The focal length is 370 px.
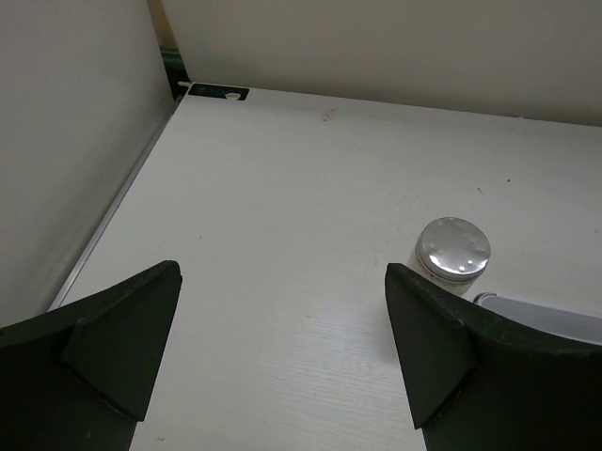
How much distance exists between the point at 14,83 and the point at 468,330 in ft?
1.632

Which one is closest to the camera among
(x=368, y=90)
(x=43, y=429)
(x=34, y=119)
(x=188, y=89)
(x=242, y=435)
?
(x=43, y=429)

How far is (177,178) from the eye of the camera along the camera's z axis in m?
0.561

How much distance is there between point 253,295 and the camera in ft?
1.480

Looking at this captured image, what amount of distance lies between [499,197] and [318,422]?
0.386 m

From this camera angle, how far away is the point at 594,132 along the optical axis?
0.578 meters

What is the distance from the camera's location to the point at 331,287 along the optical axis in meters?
0.453

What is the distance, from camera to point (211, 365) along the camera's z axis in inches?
16.02

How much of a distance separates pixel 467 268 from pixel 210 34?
1.841 ft

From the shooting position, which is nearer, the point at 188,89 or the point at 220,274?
the point at 220,274

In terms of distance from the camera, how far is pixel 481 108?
61.8cm

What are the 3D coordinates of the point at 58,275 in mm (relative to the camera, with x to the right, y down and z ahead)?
(-323, 64, 503)

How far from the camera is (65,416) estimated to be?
78 mm

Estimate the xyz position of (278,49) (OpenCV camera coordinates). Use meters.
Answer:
(-0.025, -0.301, 0.614)

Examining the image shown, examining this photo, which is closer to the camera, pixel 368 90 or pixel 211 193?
pixel 211 193

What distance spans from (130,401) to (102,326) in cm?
3.0

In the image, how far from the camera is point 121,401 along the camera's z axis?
10.2cm
